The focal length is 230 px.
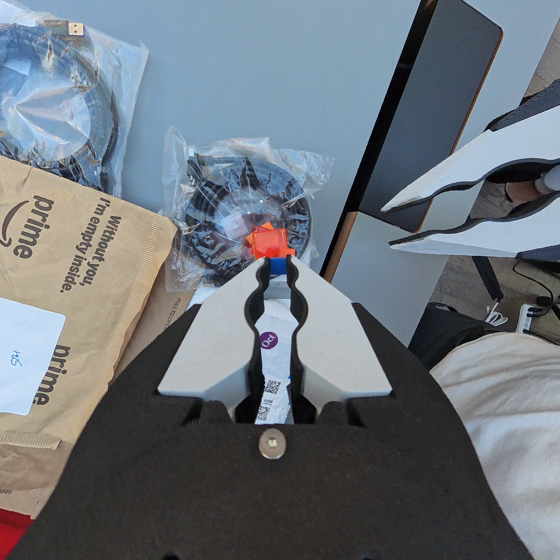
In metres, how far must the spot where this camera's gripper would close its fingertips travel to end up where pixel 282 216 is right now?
0.12

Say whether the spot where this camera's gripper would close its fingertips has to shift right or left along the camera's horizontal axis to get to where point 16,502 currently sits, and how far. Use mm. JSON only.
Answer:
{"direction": "left", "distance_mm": 261}

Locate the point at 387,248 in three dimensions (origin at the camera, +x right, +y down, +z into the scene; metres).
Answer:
(0.147, -0.044, 0.322)

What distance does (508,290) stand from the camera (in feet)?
4.75

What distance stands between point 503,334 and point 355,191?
1.010 feet

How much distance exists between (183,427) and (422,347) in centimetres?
45.3

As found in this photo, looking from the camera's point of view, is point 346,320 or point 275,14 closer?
point 346,320

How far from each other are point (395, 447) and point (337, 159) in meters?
0.30

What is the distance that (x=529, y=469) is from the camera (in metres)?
0.22

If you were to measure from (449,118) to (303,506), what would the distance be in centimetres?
41.1

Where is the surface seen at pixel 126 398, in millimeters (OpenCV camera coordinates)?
(-41, 32, 63)

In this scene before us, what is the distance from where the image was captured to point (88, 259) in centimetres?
22.9

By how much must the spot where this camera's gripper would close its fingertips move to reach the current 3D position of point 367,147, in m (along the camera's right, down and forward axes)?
(0.121, -0.170, 0.173)

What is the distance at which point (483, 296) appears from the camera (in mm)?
1428

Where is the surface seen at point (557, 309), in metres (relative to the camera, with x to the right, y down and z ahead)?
(1.641, 0.173, 1.389)

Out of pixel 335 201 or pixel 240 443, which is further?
pixel 335 201

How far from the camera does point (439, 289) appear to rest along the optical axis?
136.9cm

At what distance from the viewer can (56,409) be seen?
0.23 metres

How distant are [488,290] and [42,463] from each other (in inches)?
75.45

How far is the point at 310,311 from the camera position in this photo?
91 mm

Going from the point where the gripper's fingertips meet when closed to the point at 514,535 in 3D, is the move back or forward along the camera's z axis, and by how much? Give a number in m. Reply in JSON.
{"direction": "back", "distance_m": 0.111}

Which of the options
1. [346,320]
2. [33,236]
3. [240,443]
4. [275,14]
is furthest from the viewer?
[275,14]

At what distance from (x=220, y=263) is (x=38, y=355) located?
0.626 feet

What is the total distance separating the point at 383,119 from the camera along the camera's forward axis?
301mm

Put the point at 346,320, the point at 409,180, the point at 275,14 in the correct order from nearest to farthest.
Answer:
the point at 346,320 → the point at 275,14 → the point at 409,180

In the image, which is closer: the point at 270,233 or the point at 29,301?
the point at 270,233

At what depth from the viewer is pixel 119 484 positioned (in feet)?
0.15
